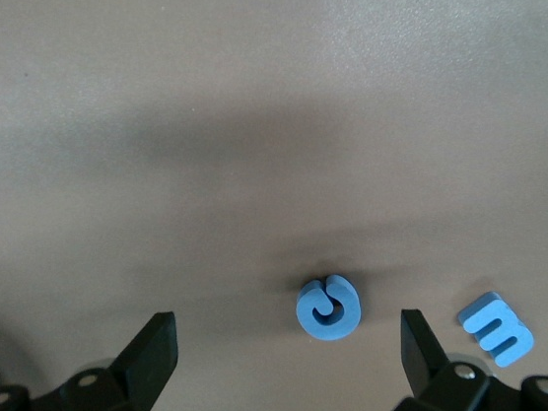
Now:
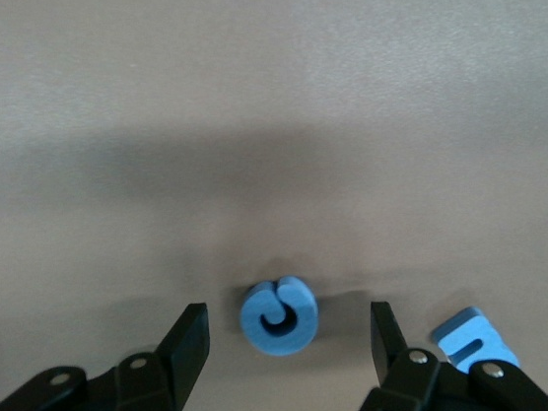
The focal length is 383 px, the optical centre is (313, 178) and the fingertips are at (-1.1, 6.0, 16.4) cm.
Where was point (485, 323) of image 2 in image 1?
[503, 305]
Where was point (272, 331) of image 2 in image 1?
[323, 321]
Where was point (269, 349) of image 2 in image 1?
[322, 335]
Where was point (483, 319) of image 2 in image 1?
[501, 302]
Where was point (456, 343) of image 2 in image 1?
[479, 322]
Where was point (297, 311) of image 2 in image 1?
[343, 303]
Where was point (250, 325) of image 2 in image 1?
[305, 317]
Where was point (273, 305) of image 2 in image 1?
[323, 299]
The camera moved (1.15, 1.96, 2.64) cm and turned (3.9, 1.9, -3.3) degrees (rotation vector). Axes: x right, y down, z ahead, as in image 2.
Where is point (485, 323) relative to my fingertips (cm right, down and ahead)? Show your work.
In image 1: (503, 305)
Lens distortion: small
Corrected for the turn = (503, 305) rotated by (-3.9, -1.9, 3.3) degrees = (484, 343)
Shift in y = 343 - 323 = 20 px
Pixels from centre = 343 - 178 = 165 px
Depth = (focal length × move down - pixels from centre × move ahead) / shift = (383 × 1.96 - 165 × 2.64) / 20 = (750.68 - 435.6) / 20 = 315.08 / 20 = 15.8 cm
Right of the camera = (x - centre x) × depth / focal length = (485 - 313) × 15.8 / 383 = 7.1 cm
Down from the camera = (y - centre y) × depth / focal length = (323 - 178) × 15.8 / 383 = 6.0 cm
Offset = (right, down, depth) - fingertips = (7.1, 6.0, 15.8) - (-1.1, 6.0, 16.4) = (8.2, 0.0, -0.6) cm
Between the fingers? no
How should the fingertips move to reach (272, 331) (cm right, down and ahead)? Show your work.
In image 1: (323, 321)
Lens distortion: small
Corrected for the turn = (323, 321) rotated by (-3.9, -1.9, 3.3) degrees = (301, 352)
Shift in x = 301 - 272 = 29 px
Pixels from centre = 301 - 313 = -12 px
Depth = (focal length × move right - pixels from centre × move ahead) / shift = (383 × 1.15 - (-12) × 2.64) / 29 = (440.45 - (-31.68)) / 29 = 472.13 / 29 = 16.3 cm
Right of the camera = (x - centre x) × depth / focal length = (272 - 313) × 16.3 / 383 = -1.7 cm
Down from the camera = (y - centre y) × depth / focal length = (331 - 178) × 16.3 / 383 = 6.5 cm
Offset = (right, down, depth) - fingertips = (-1.7, 6.5, 16.3) - (-1.1, 6.0, 16.4) = (-0.6, 0.5, -0.1) cm
Between the fingers? yes
